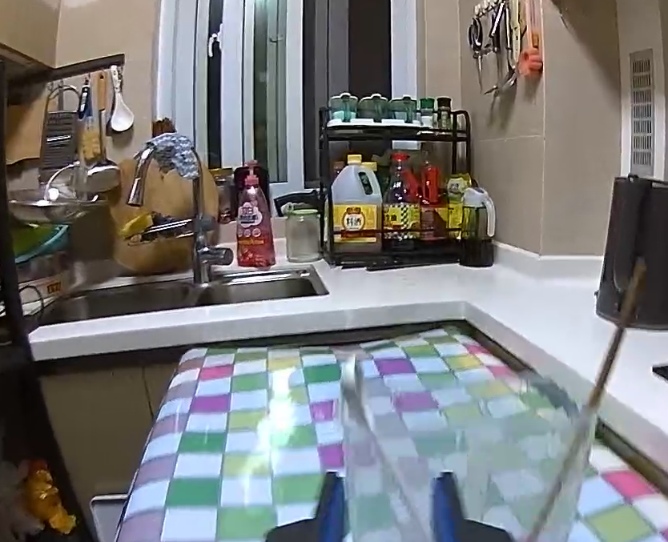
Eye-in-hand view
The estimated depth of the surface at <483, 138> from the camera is 48.8 in.
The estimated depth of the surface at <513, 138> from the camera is 42.8 in.
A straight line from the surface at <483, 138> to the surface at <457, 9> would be 18.7 in long.
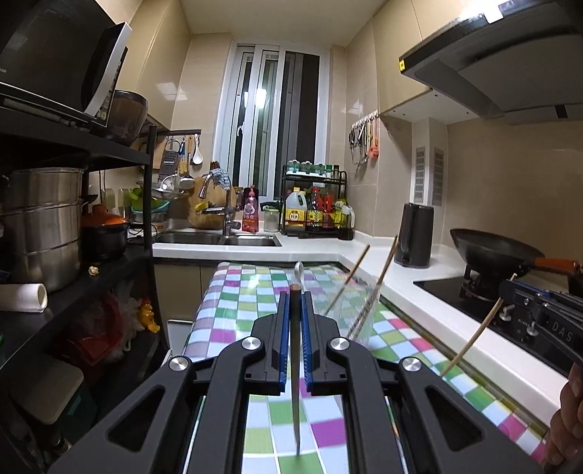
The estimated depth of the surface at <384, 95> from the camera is 37.0 in.
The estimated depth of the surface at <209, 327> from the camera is 17.6 in.
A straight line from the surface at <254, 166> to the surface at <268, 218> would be 15.3 in long.
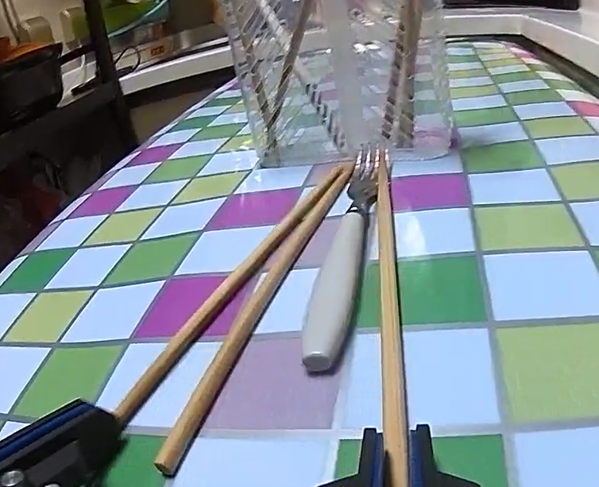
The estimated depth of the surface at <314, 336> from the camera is 6.5 in.
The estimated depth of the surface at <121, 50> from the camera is 50.7 in.
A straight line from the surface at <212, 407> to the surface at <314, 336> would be 1.7 in long.
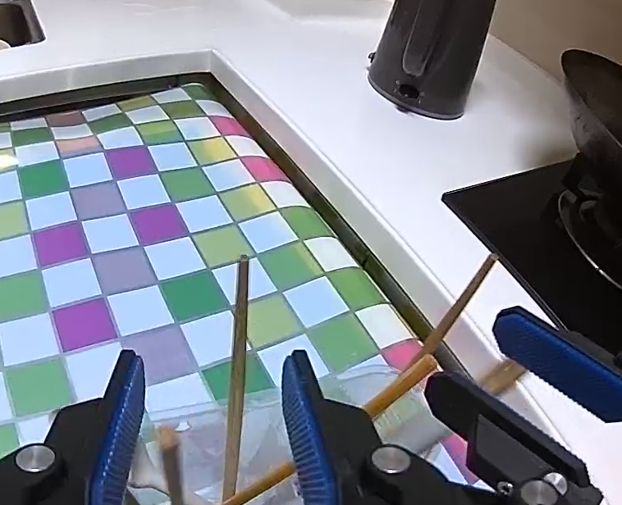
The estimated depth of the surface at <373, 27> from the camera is 36.7 in.
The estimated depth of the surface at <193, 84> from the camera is 27.6 in.
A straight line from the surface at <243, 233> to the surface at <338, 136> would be 7.1 in long.
